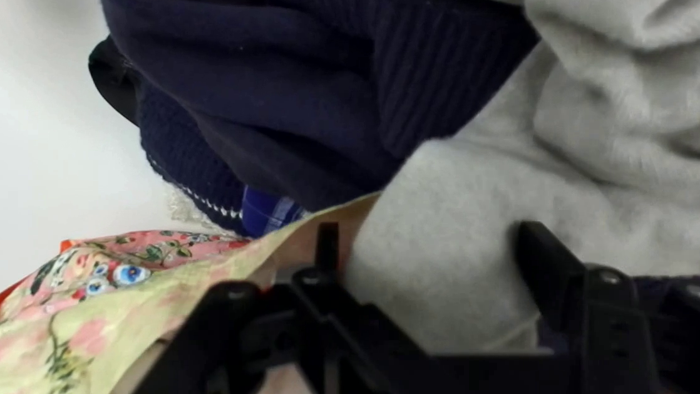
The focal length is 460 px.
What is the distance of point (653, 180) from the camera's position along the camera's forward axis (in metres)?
0.150

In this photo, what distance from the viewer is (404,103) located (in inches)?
8.08

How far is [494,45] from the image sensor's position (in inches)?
7.50

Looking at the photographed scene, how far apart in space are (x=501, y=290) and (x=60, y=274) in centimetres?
30.4

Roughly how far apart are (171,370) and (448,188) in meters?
0.105

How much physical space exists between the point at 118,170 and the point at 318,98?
31.1cm

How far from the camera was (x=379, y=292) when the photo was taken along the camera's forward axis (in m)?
0.156

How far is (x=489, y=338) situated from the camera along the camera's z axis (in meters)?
0.158

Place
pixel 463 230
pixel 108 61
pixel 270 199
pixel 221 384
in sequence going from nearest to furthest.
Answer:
pixel 221 384 → pixel 463 230 → pixel 270 199 → pixel 108 61

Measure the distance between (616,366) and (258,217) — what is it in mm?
249

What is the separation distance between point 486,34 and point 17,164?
0.491 m

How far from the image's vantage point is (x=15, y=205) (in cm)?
49.4

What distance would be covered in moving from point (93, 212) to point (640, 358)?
50.5cm

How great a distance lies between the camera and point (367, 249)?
0.516 ft

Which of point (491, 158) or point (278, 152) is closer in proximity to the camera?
point (491, 158)

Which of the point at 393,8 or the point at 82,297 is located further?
the point at 82,297

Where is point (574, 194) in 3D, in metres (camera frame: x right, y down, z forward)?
(0.077, -0.001, 0.159)

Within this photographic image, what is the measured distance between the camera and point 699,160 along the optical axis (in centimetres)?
14.5

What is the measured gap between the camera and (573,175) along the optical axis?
0.162 meters

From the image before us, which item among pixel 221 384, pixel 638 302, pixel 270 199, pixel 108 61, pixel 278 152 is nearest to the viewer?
pixel 221 384

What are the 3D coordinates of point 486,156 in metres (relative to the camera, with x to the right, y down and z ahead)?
(0.048, -0.014, 0.162)

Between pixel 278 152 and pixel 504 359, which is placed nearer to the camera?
pixel 504 359

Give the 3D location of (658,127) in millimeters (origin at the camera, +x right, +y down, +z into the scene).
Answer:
(93, -21, 140)
